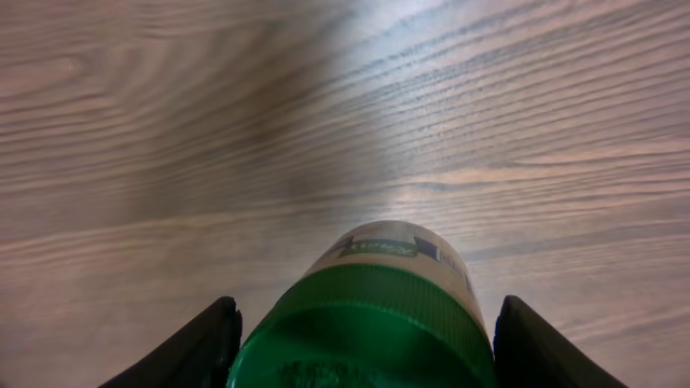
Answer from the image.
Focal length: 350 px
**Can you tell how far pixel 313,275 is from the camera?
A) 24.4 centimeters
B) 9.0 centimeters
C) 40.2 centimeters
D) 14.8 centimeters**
B)

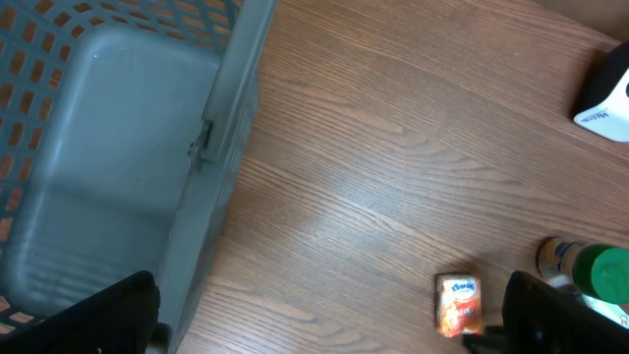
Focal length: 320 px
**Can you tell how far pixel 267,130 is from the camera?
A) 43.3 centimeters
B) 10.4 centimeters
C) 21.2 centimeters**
A)

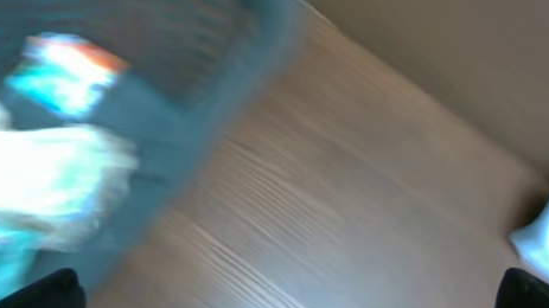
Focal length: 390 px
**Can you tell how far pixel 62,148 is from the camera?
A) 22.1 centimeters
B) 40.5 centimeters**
B)

